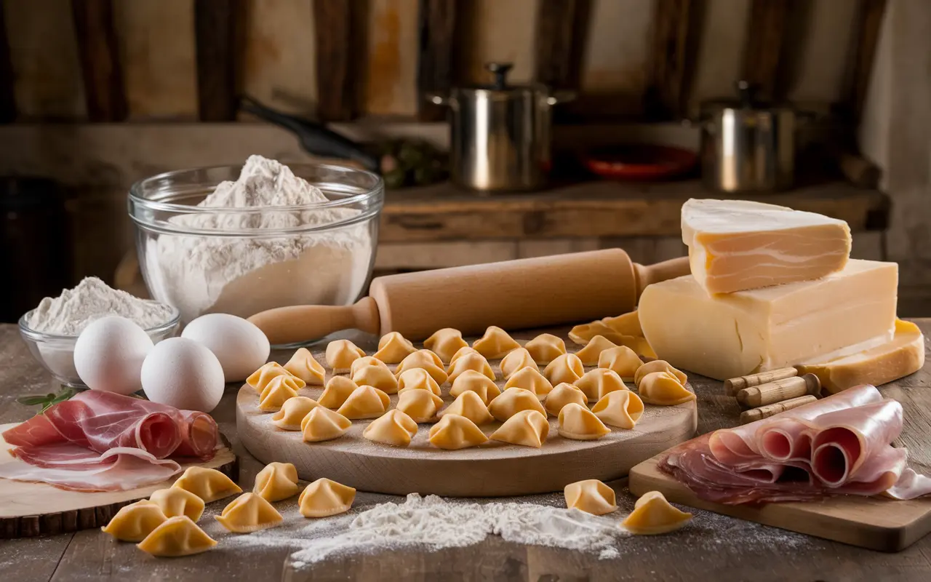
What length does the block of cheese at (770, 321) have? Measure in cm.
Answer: 18.1
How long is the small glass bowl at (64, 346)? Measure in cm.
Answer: 10.5
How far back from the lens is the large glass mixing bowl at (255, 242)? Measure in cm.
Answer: 122.7
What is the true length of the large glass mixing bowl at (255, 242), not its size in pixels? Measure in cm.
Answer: 18.5
